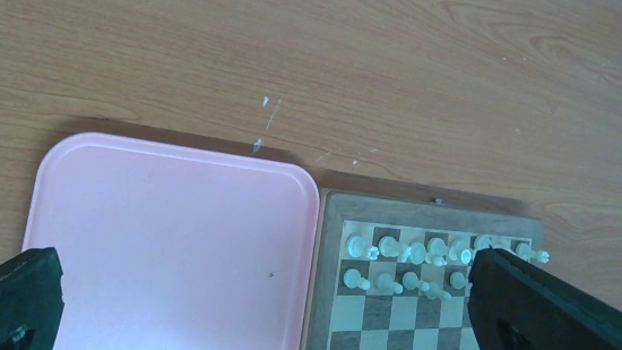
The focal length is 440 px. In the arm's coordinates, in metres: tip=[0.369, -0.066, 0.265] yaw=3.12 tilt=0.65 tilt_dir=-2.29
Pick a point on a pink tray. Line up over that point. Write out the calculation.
Pink tray: at (182, 244)
Where the gripper would land: (114, 181)
Error right in the picture ≈ 0.051 m
Error up in the picture ≈ -0.049 m
Picture right, in the arm's axes = (cos(yaw), sin(yaw)) = (cos(3.12), sin(3.12)) = (-1.000, 0.022)
Picture up, in the arm's axes = (-sin(yaw), cos(yaw)) = (-0.022, -1.000)
Move = error right · picture right + error up · picture up = 0.051 · (-1.000, 0.022) + (-0.049) · (-0.022, -1.000) = (-0.050, 0.050) m
Goal = tip + move = (0.369, -0.066) + (-0.050, 0.050) = (0.319, -0.016) m
Distance to move = √((-0.050)² + 0.050²) = 0.071 m
Lined up already (within 0.02 m)? 0.071 ≥ 0.02, so no
